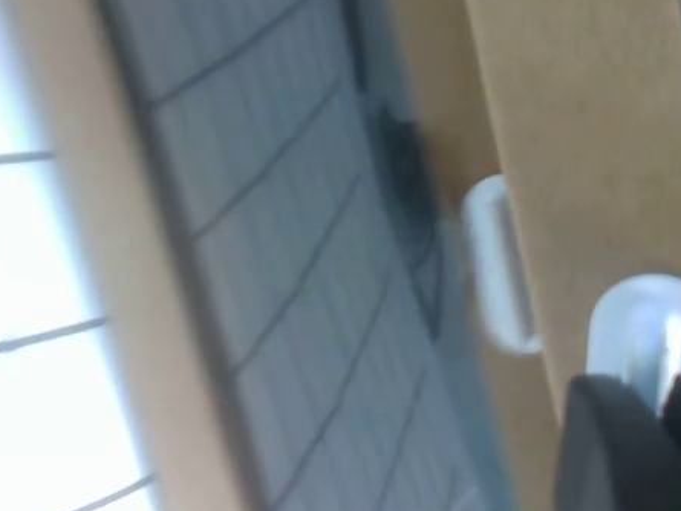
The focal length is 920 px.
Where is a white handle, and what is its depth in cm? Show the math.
Location: (501, 274)
Endpoints: (478, 183), (516, 354)
Span in pixels = √((516 - 478)² + (354 - 183)²) = 175 px
True span ≈ 4.0 cm
Depth = focal length × true span / span in pixels = 920 × 4.0 / 175 = 21.0 cm
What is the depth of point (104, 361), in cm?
27.2
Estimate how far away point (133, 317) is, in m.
0.27
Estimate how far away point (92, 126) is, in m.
0.26
